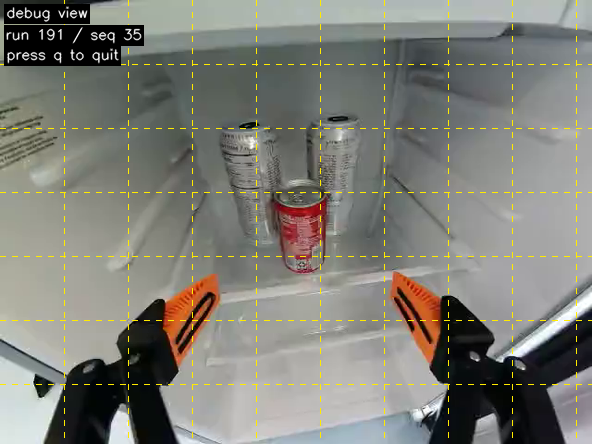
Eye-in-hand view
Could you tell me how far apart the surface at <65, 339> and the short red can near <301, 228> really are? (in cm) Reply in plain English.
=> Straight-line distance, the surface at <65, 339> to the short red can near <301, 228>: 19.2 cm.
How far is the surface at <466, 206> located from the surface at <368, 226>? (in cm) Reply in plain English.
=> Straight-line distance, the surface at <466, 206> to the surface at <368, 226>: 27.6 cm.
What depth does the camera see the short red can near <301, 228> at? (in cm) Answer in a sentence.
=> The camera depth at the short red can near <301, 228> is 22.5 cm.
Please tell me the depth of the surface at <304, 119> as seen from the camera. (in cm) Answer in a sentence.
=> Measured from the camera, the surface at <304, 119> is 39.1 cm away.
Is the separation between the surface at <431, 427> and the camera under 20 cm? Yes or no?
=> No.
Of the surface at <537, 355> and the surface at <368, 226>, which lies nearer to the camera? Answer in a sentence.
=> In the depth comparison of the surface at <537, 355> and the surface at <368, 226>, the closer one is the surface at <537, 355>.
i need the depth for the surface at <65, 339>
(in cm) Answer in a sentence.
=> The camera is separated from the surface at <65, 339> by 14.3 cm.
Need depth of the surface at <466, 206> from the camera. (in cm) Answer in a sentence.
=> Relative to the camera, the surface at <466, 206> sits at a depth of 28.2 cm.
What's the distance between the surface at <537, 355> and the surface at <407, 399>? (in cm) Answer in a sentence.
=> The surface at <407, 399> lies at a distance from the surface at <537, 355> of about 34.7 cm.
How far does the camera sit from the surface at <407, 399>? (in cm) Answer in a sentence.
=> The camera sees the surface at <407, 399> at a depth of 48.2 cm.
